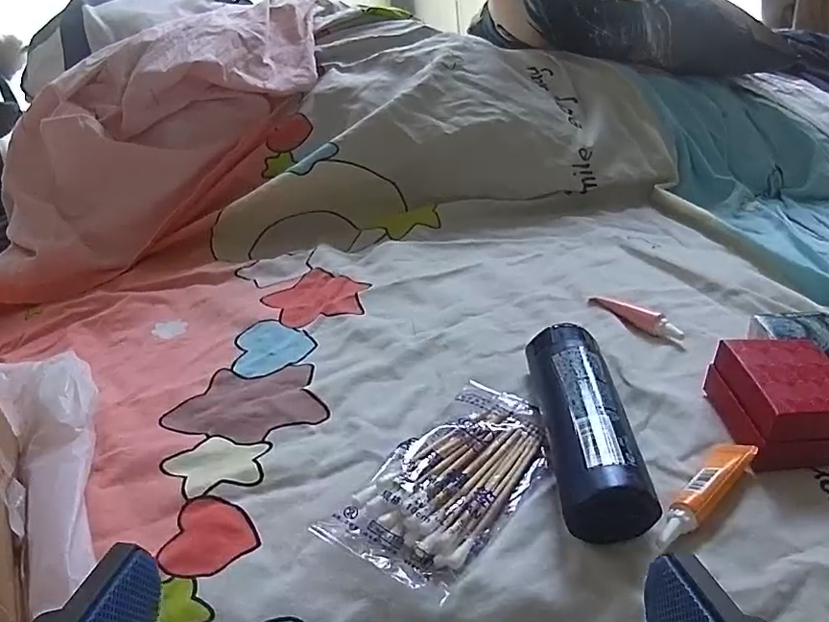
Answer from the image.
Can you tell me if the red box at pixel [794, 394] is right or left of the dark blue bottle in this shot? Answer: right
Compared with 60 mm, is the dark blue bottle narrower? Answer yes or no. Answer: yes
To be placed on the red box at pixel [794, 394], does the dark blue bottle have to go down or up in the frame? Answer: up
